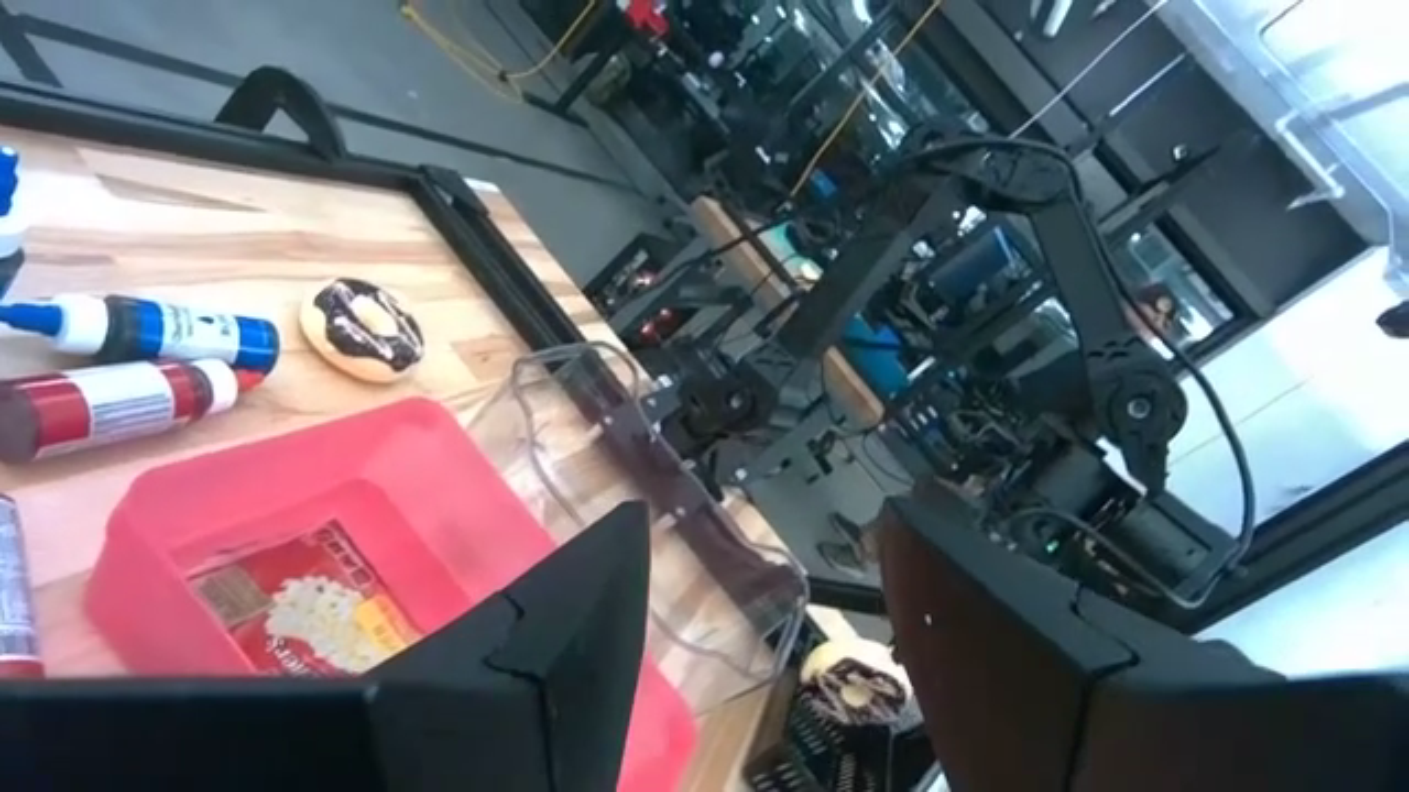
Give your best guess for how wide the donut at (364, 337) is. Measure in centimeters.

About 7.8 centimeters.

